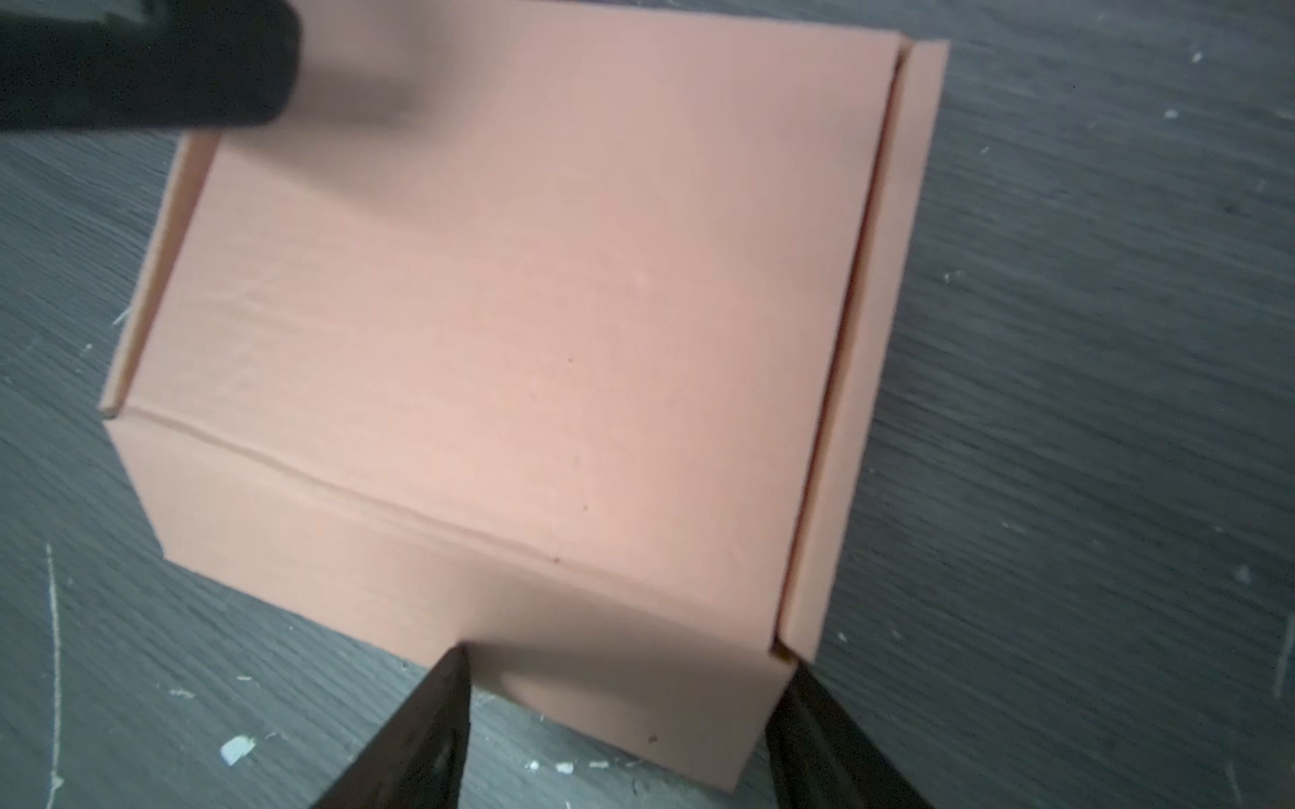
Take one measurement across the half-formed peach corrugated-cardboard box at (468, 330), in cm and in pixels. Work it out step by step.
Actual size: about 14.4 cm
Edges: (147, 256), (868, 423)
Size in the image = sqrt((868 - 147)^2 + (423 - 256)^2) = 740 px
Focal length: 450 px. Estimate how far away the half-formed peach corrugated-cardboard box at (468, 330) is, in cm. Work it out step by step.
Distance = focal length * actual size / size in the image = 450 * 14.4 / 740 = 8.8 cm
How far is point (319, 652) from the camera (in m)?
0.132
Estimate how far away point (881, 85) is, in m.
0.079
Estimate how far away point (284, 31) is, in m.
0.064
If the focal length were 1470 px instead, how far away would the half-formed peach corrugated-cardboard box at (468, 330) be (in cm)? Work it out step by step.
Distance = focal length * actual size / size in the image = 1470 * 14.4 / 740 = 28.6 cm
